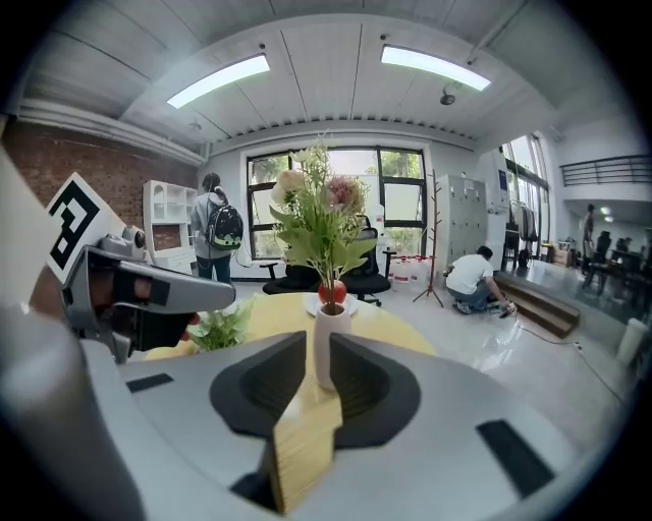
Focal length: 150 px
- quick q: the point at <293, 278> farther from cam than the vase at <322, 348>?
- Yep.
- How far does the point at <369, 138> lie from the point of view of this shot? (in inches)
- About 86.8 in.
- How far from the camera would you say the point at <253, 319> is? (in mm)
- About 382 mm.
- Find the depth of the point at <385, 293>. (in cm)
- About 215.3 cm.
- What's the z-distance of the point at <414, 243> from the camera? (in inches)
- About 106.5 in.
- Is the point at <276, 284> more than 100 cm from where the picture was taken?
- Yep.
